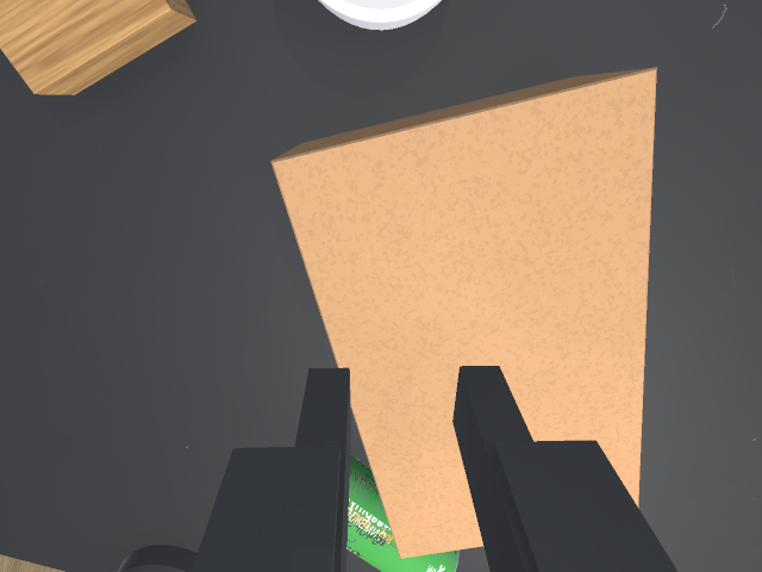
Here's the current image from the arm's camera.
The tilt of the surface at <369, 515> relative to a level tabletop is 43 degrees.
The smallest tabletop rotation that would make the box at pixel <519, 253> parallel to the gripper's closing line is 77 degrees.
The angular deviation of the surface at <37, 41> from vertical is 90 degrees.
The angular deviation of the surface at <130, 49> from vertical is 0 degrees.
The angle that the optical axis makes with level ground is 66 degrees.
